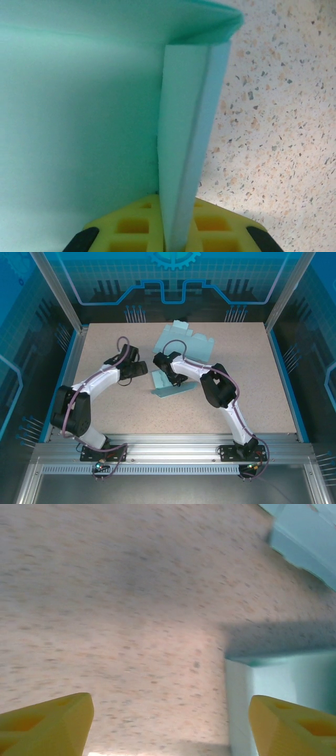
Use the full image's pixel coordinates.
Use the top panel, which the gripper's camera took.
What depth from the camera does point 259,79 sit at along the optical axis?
0.339 ft

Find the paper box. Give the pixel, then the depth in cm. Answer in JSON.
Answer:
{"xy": [73, 120], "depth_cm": 7.3}

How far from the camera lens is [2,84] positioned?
0.204 feet

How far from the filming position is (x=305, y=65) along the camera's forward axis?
114 mm

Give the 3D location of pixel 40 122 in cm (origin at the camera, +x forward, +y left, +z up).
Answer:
(6.9, 4.3, 0.2)

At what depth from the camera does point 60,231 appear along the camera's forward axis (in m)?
0.08

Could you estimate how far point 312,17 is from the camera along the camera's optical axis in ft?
0.35

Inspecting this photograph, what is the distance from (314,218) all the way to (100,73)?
0.643ft

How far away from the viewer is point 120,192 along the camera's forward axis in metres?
0.09

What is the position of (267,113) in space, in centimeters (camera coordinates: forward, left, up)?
(11.2, -5.4, 0.8)

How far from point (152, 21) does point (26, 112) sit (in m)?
0.05

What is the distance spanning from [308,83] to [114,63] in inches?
4.42

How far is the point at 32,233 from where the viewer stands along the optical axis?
0.08m

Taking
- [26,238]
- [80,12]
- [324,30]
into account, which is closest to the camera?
[80,12]

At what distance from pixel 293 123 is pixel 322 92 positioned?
28 mm

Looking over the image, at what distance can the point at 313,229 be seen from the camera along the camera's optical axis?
172 mm

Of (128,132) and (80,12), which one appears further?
(128,132)
